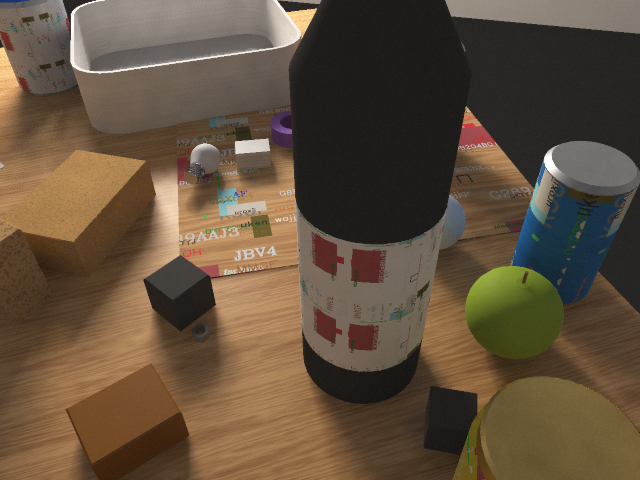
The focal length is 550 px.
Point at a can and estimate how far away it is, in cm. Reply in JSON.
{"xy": [575, 214], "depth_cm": 39.2}
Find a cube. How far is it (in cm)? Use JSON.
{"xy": [180, 292], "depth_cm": 42.2}
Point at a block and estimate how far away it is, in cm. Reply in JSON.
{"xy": [127, 423], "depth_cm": 34.8}
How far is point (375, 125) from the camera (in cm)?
23.9
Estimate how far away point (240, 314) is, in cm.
45.3
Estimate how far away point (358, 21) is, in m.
0.228
